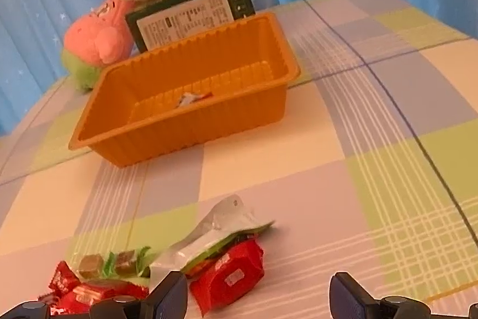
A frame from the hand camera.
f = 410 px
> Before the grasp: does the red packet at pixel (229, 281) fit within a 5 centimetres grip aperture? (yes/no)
yes
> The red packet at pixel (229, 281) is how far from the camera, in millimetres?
284
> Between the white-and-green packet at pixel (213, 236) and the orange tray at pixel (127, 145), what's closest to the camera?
white-and-green packet
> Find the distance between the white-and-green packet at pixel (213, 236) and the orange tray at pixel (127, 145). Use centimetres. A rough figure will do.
19
